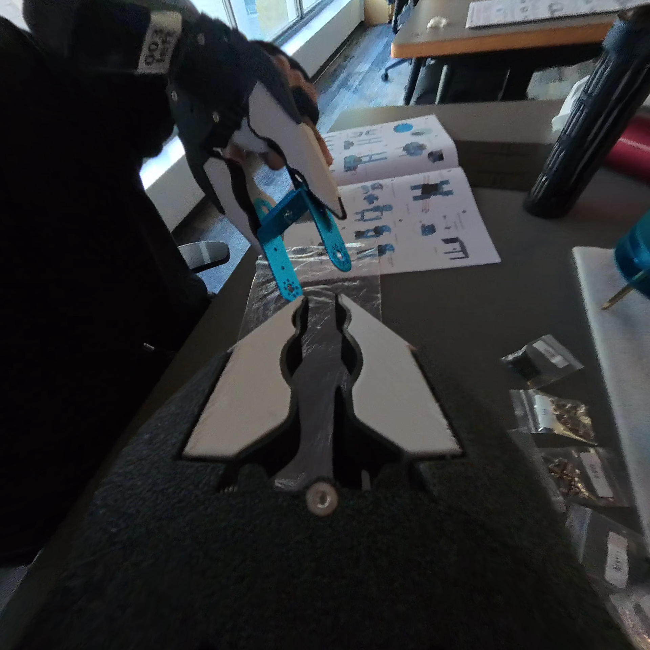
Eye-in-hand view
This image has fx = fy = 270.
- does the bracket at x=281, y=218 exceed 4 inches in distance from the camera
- yes
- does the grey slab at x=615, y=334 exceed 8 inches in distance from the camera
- yes
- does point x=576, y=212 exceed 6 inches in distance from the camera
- yes
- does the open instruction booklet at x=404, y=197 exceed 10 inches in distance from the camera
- yes
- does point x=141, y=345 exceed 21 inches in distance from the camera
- no
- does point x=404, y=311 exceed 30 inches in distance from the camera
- no
